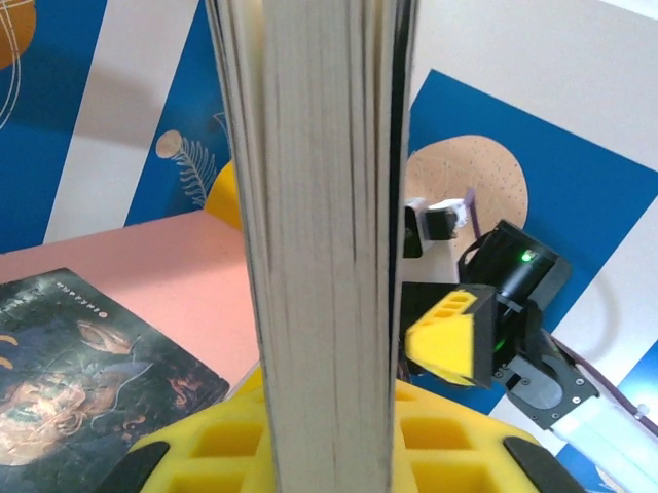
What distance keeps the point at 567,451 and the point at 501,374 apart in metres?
0.484

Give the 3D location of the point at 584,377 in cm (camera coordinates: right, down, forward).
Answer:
(21.1, 10.9, 33.1)

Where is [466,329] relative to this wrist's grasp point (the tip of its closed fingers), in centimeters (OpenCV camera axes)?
(7.1, 1.0, 12.2)

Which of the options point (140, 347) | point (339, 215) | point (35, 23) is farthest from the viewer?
point (35, 23)

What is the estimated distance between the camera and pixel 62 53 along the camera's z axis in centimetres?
45.2

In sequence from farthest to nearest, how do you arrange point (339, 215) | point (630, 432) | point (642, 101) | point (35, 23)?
point (642, 101) > point (35, 23) > point (630, 432) > point (339, 215)

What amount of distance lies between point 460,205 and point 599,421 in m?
0.223

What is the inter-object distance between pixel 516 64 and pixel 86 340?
2.389 ft

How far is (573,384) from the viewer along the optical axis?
13.05 inches

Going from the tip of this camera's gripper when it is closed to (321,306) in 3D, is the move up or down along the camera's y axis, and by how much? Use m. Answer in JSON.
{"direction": "up", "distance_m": 0.027}

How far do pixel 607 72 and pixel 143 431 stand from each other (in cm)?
76.6

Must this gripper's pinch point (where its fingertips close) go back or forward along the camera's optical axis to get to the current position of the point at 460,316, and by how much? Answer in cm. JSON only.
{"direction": "forward", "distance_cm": 12.5}

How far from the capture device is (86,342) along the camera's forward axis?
21.7cm

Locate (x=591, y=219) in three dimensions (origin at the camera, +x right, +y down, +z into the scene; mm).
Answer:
(429, -44, 656)

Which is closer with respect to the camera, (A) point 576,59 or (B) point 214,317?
(B) point 214,317

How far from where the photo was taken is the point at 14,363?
0.615ft

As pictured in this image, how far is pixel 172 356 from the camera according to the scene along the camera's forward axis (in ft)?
0.795

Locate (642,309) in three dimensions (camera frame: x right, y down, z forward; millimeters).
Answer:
(502, 102, 642)

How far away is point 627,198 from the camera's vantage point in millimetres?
633

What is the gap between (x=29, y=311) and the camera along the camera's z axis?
0.215 meters

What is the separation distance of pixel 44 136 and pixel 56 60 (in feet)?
0.299

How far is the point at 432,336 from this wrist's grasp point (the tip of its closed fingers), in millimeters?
131

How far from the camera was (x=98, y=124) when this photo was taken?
533 millimetres

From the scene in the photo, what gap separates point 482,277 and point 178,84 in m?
0.521

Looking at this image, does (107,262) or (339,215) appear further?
(107,262)

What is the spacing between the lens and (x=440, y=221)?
11.64 inches

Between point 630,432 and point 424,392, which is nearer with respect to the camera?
point 424,392
